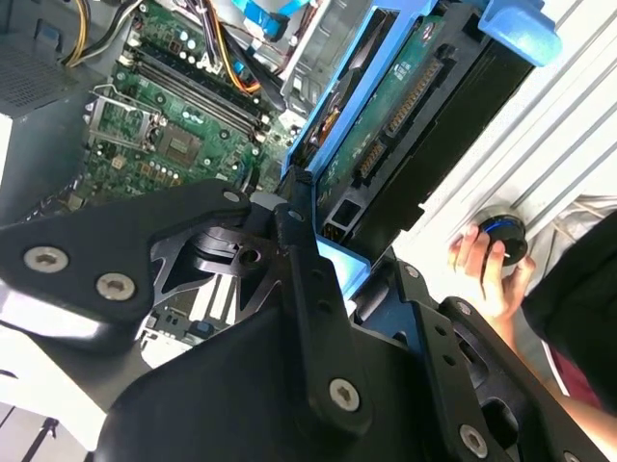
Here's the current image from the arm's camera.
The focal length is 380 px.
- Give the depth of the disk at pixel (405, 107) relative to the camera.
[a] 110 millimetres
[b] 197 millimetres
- a
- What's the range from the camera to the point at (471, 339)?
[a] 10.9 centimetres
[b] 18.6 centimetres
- a
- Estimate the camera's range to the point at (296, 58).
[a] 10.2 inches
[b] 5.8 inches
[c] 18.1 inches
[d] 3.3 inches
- a
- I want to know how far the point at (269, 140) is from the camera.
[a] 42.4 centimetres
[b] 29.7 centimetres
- a
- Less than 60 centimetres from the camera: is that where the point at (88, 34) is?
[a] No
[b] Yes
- b
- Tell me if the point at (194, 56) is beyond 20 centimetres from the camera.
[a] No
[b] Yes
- b
